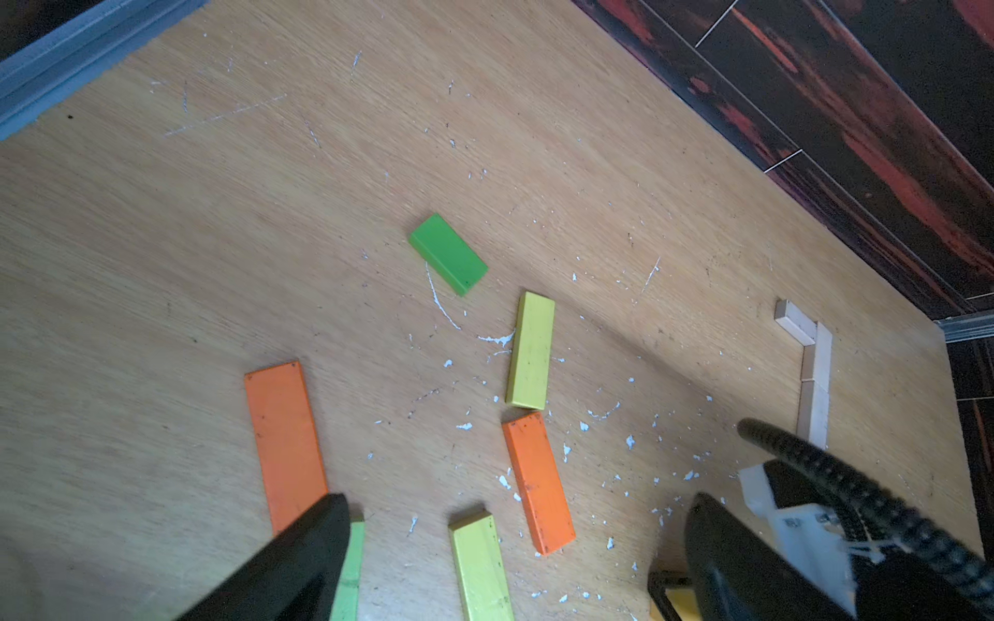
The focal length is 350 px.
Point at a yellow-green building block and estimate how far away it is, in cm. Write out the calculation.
Position in the image: (536, 309)
Endpoints: (524, 407), (539, 295)
Span in the image = sqrt((539 - 524)**2 + (407 - 295)**2) = 113 px
Actual span ~ 8.7 cm
Depth = focal length * actual span / span in the image = 350 * 8.7 / 113 = 26.9 cm
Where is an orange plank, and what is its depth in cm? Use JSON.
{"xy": [295, 482], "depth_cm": 19.8}
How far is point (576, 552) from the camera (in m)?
0.267
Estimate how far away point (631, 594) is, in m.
0.275
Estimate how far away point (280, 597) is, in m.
0.069
